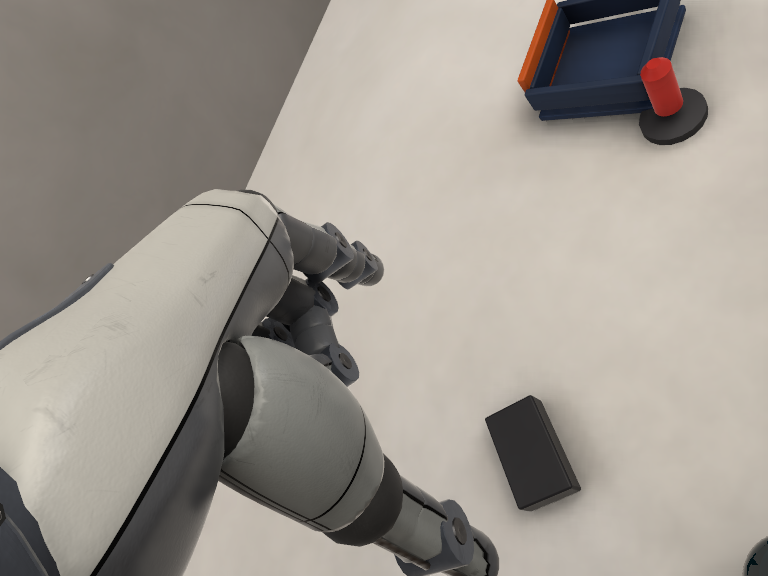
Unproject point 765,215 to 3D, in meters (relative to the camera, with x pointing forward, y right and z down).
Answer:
(0.385, 0.278, -0.053)

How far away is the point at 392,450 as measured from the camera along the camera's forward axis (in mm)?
506

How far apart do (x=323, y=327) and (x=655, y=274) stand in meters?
0.337

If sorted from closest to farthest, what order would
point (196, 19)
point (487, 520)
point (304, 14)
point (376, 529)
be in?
1. point (376, 529)
2. point (487, 520)
3. point (196, 19)
4. point (304, 14)

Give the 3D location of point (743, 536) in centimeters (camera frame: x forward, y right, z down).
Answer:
(32.5, 22.2, 15.3)

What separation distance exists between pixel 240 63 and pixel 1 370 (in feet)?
7.091

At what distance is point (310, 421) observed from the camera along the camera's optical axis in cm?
10.0

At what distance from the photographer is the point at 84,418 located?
0.070 metres

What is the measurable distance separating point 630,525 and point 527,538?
7.6 centimetres

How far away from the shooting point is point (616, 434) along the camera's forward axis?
0.391 metres

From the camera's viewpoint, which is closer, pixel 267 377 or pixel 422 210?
pixel 267 377

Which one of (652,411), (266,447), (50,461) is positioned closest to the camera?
(50,461)

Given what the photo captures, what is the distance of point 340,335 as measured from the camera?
60.8 cm

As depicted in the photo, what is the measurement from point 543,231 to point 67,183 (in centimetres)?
163.6

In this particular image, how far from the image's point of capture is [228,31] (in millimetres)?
1943

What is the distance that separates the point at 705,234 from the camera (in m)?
0.405

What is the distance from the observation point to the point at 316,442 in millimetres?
101

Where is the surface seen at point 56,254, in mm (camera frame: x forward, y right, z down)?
(1649, -1023, -105)

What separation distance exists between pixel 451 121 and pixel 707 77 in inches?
10.42

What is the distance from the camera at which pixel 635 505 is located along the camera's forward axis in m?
0.366

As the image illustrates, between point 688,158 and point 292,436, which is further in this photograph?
point 688,158

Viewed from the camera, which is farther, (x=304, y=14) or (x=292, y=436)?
(x=304, y=14)

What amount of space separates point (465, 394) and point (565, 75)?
334 mm
